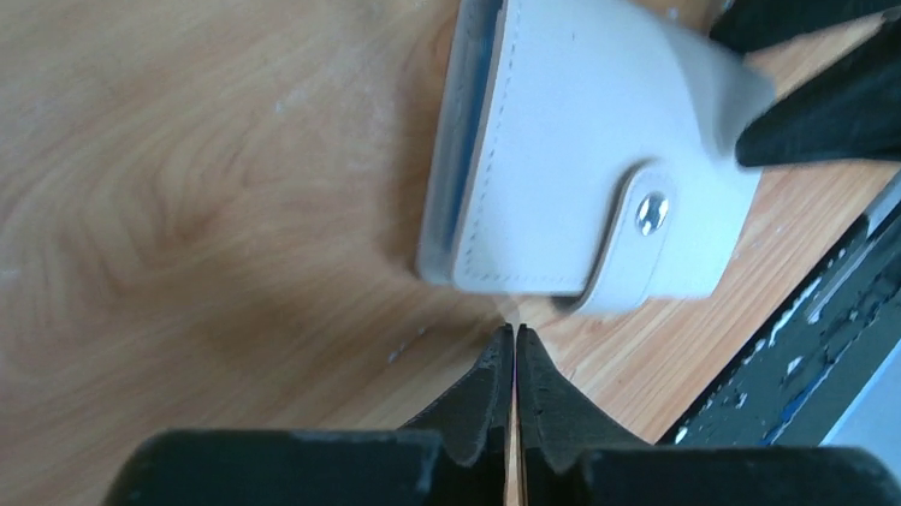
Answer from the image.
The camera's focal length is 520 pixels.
Determine how far the end effector tips are from the metal stud seen at (651, 214). (Unit: meters) Answer: 0.051
How far to the left or right of where the gripper is pointing is the card holder seen at (578, 140)? (Unit: meters) Answer: 0.015 to the right
What advance is still needed to bring the fingertips level with the card holder seen at (578, 140)? (Unit: meters) Answer: 0.019
